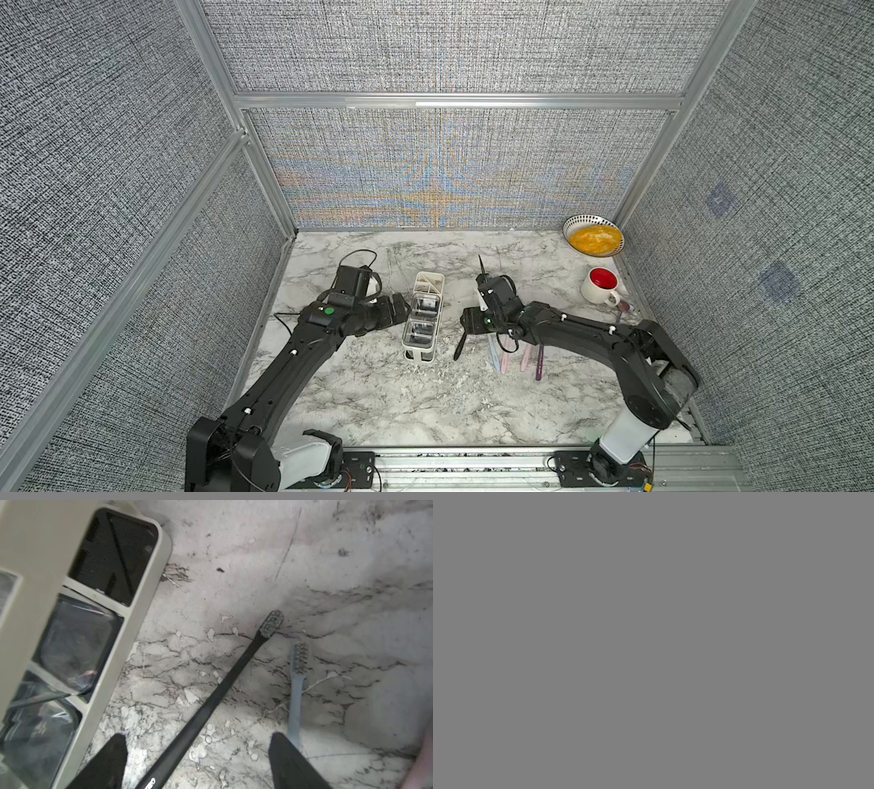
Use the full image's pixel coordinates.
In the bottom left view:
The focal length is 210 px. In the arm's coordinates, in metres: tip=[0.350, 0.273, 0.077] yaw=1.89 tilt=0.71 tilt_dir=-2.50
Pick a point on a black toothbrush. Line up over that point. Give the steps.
Black toothbrush: at (208, 705)
Spot straight below the gripper: (223, 718)
Error right in the image ≈ -0.011 m
Error up in the image ≈ 0.008 m
Image right, in the arm's axes = (cos(yaw), sin(yaw)) = (cos(1.89), sin(1.89)) = (-0.314, 0.949)
Image up, in the arm's axes = (-sin(yaw), cos(yaw)) = (-0.949, -0.314)
Move = error right × image right + error up × image up = -0.011 × (-0.314, 0.949) + 0.008 × (-0.949, -0.314) = (-0.004, -0.013) m
Goal = tip + move = (0.350, 0.273) + (-0.004, -0.013) = (0.346, 0.260) m
Distance to move = √((-0.004)² + (-0.013)²) = 0.014 m
Lined up to begin with (within 0.02 m)? 0.014 < 0.02, so yes
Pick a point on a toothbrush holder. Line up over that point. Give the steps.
Toothbrush holder: at (50, 507)
Spot straight below the gripper: (223, 718)
Error right in the image ≈ -0.060 m
Error up in the image ≈ 0.098 m
Image right, in the arm's axes = (cos(yaw), sin(yaw)) = (cos(1.89), sin(1.89)) = (-0.314, 0.949)
Image up, in the arm's axes = (-sin(yaw), cos(yaw)) = (-0.949, -0.314)
Move = error right × image right + error up × image up = -0.060 × (-0.314, 0.949) + 0.098 × (-0.949, -0.314) = (-0.074, -0.088) m
Goal = tip + move = (0.350, 0.273) + (-0.074, -0.088) = (0.276, 0.185) m
Distance to move = √((-0.074)² + (-0.088)²) = 0.115 m
Lined up to begin with (within 0.02 m)? 0.115 ≥ 0.02, so no
